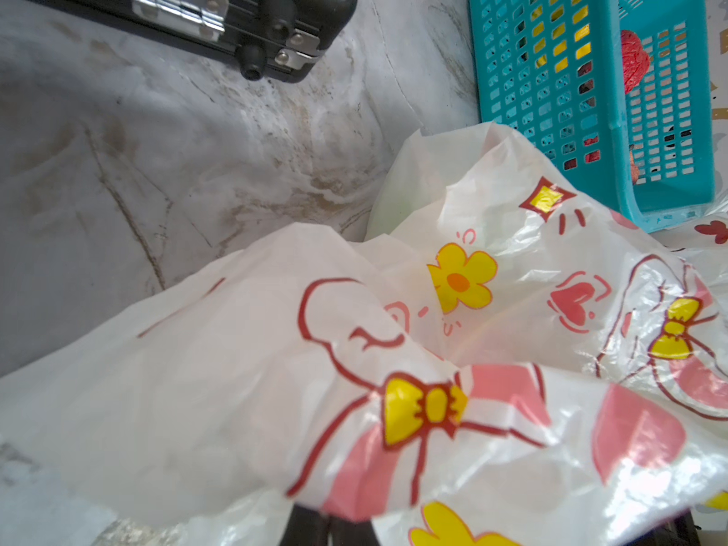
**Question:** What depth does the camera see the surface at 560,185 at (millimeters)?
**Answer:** 149 mm

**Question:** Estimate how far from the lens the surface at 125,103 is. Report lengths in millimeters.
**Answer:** 125 mm

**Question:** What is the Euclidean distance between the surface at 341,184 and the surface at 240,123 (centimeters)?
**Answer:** 6.7 cm

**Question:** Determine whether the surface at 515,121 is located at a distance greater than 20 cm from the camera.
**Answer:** yes

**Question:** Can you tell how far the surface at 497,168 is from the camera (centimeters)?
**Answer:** 14.9 cm

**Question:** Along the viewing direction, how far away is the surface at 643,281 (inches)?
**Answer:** 5.5 in

